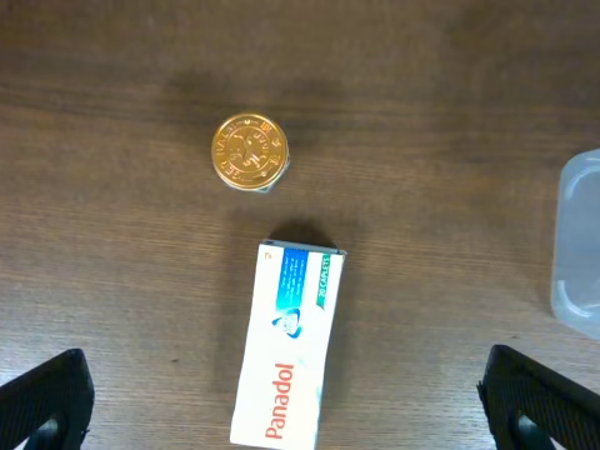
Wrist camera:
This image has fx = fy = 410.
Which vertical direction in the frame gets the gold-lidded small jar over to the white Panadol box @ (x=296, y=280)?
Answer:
down
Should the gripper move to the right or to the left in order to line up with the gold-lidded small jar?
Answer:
left
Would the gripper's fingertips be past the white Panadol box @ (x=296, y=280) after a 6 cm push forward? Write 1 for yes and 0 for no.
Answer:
0
